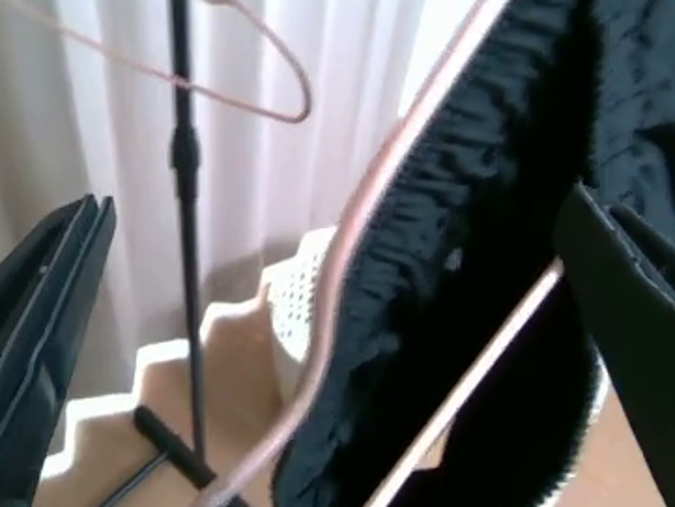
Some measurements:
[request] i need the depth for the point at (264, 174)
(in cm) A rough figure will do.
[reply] Approx. 123cm
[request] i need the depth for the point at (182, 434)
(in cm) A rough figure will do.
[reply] Approx. 126cm
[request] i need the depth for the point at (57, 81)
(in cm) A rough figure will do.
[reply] Approx. 73cm
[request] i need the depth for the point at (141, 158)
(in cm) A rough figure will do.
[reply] Approx. 91cm
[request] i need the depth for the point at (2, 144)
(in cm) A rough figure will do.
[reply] Approx. 71cm
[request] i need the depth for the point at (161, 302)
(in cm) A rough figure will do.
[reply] Approx. 116cm
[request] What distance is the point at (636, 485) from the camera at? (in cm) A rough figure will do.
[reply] Approx. 131cm
